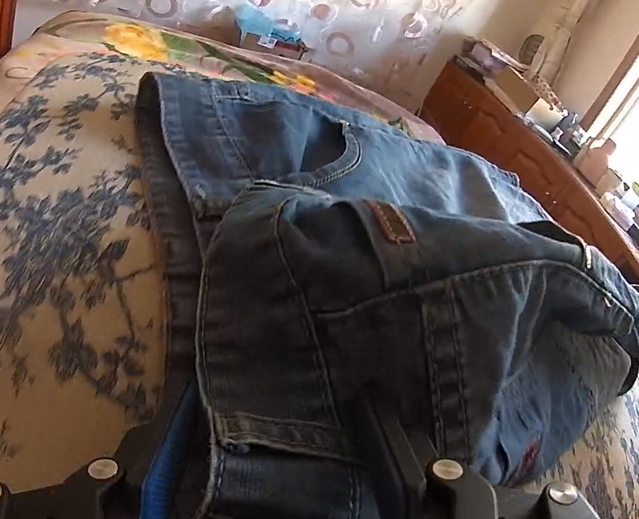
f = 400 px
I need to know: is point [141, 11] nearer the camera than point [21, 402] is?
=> Nope.
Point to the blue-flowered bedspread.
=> [23, 247]
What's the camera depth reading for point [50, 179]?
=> Close to 0.183 m.
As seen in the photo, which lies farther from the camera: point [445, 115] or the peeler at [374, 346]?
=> I can't find the peeler in this picture.
